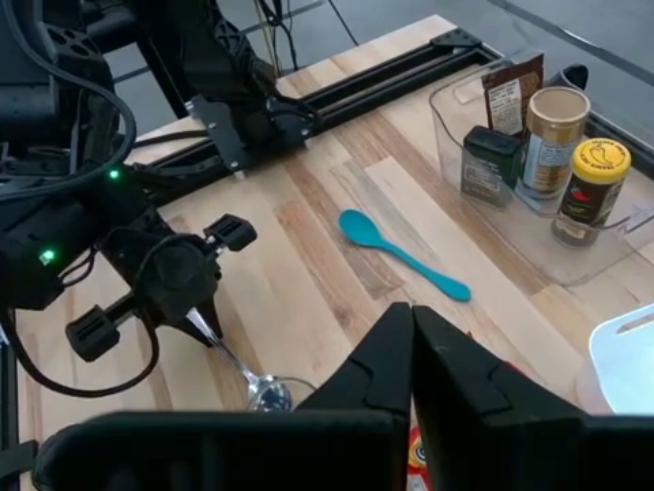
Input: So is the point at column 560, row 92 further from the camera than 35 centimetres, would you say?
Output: yes
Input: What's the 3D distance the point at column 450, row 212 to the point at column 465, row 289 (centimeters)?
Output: 11.1
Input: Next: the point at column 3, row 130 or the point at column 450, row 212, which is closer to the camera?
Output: point at column 3, row 130
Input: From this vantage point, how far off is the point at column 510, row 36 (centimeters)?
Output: 239.2
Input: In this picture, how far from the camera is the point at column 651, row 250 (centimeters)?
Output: 43.0
